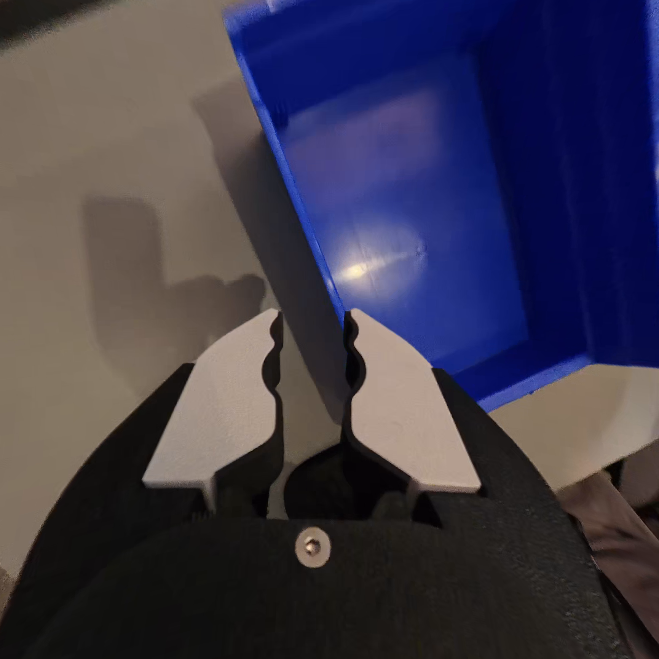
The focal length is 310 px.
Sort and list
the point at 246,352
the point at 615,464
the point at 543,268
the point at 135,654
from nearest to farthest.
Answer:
the point at 135,654, the point at 246,352, the point at 543,268, the point at 615,464

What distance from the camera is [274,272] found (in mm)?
258

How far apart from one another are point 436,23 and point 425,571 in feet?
0.930

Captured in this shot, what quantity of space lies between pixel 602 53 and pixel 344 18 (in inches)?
6.15

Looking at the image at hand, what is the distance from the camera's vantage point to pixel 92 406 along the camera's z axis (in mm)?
251

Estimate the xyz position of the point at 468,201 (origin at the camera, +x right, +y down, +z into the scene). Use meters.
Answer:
(0.122, -0.114, 0.279)

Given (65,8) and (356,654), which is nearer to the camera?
(356,654)

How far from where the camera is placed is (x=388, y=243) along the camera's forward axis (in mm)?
273

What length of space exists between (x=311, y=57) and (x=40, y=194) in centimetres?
20.8

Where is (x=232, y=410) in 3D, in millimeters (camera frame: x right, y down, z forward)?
(-25, 21, 77)

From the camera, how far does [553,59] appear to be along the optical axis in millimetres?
213

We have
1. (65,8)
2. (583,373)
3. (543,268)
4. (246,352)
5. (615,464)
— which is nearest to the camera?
(246,352)

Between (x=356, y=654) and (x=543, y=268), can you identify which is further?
(x=543, y=268)

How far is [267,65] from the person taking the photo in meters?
0.166

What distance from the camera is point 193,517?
58 mm

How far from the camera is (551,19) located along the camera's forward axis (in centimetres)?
20.4

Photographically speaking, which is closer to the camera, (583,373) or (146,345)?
(146,345)

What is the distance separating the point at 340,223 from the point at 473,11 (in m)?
0.154

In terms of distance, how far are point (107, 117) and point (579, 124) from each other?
324 millimetres

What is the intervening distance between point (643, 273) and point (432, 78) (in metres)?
0.210

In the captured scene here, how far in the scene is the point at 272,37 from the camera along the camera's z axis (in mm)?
150

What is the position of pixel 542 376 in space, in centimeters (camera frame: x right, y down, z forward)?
(18.5, 4.1, 27.7)

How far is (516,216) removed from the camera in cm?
29.1
